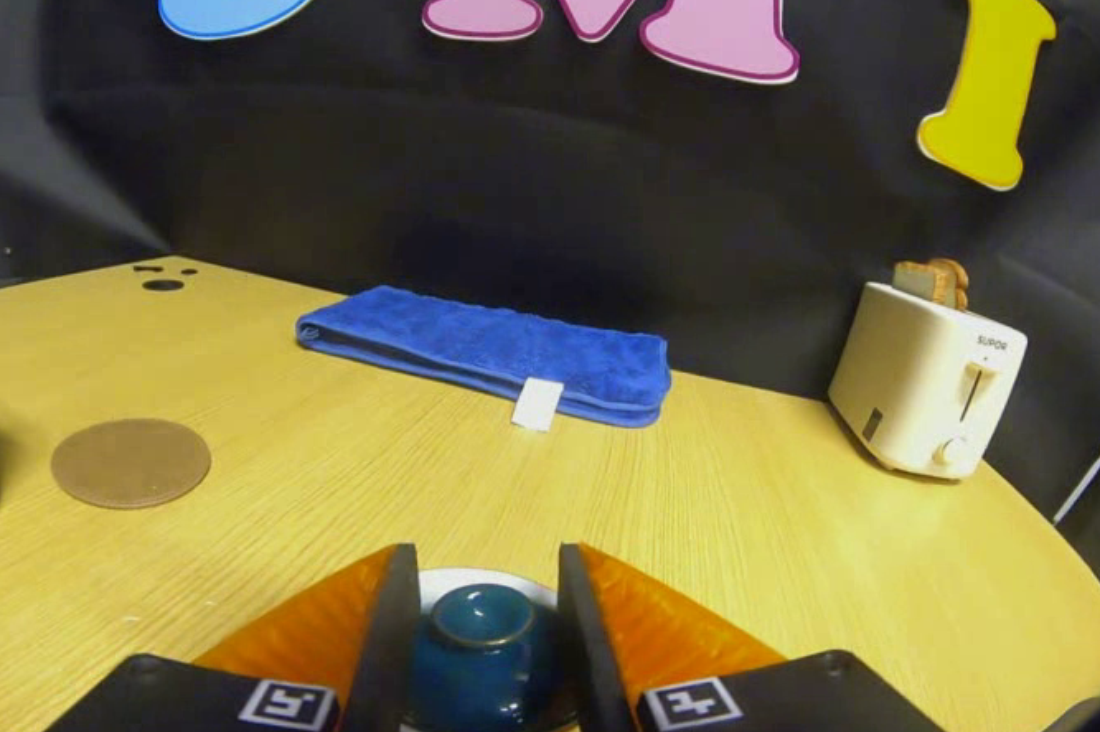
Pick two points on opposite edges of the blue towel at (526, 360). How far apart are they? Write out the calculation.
True size ≈ 37.1 cm
Opposite edges: (301, 319), (668, 386)
Apparent size = √((668 - 301)² + (386 - 319)²) = 373 px
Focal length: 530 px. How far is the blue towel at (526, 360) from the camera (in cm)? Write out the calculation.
Depth = focal length · true size / apparent size = 530 · 37.1 / 373 = 52.7 cm
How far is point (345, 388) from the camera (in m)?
0.425
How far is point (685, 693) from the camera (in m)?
0.061
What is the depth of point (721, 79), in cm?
43.6
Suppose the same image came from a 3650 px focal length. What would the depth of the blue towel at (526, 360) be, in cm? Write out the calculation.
Depth = focal length · true size / apparent size = 3650 · 37.1 / 373 = 363.0 cm
